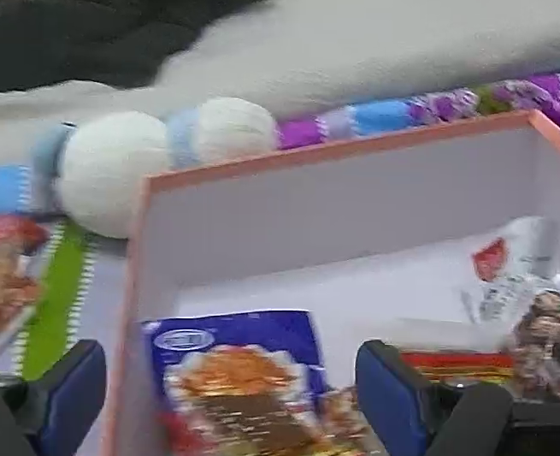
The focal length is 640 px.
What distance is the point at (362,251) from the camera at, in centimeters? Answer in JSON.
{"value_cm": 57.1}
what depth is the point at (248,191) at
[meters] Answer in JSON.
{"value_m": 0.527}
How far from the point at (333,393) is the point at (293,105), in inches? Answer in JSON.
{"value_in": 17.2}
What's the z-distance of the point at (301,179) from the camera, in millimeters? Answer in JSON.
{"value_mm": 525}
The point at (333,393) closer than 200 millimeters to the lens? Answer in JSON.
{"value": false}
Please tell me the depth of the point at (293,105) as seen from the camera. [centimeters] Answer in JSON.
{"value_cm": 75.2}
